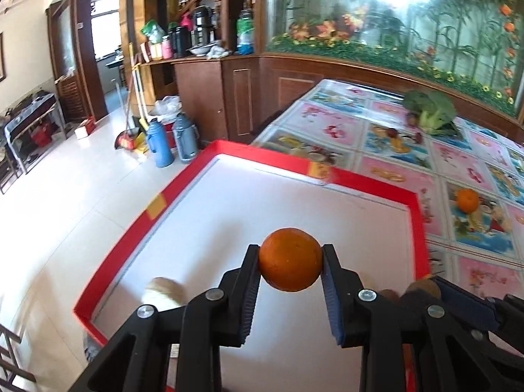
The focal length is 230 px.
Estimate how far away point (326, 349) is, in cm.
14.1
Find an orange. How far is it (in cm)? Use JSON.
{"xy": [290, 260], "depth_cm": 10.2}
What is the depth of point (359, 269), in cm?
19.8
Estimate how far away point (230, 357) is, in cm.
13.1
